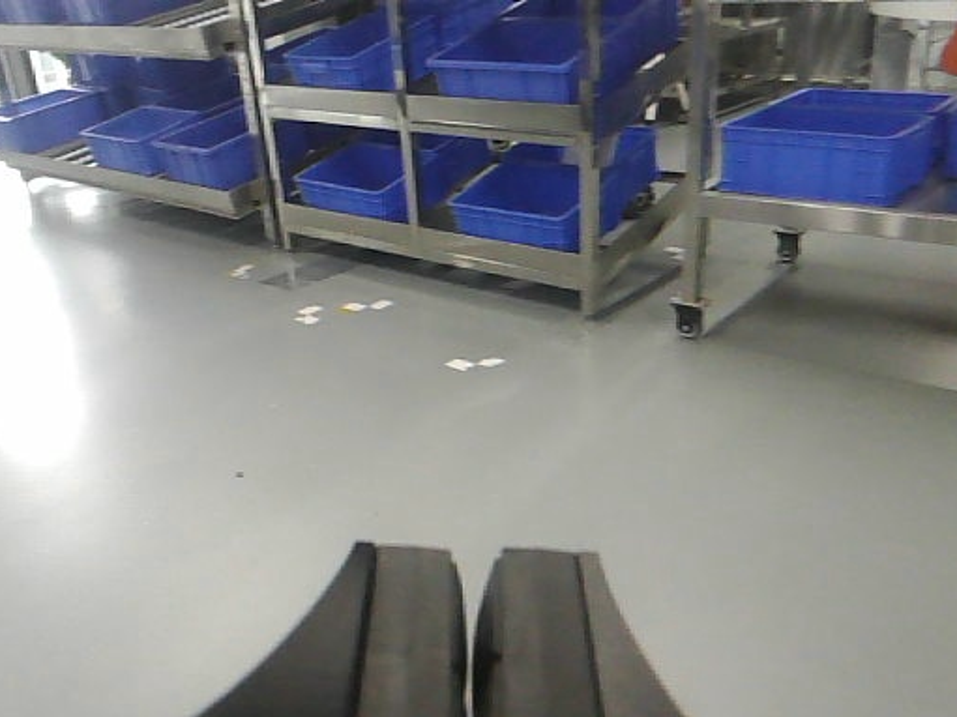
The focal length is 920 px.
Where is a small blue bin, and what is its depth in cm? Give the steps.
Location: (866, 158)
Endpoints: (724, 147), (933, 161)
Size in the image = sqrt((933 - 724)**2 + (161 - 147)**2) = 209 px
True size ~ 48.1 cm
Depth = focal length * true size / size in the image = 920 * 48.1 / 209 = 211.7 cm
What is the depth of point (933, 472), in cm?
174.7
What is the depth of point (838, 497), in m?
1.70
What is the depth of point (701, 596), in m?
1.47
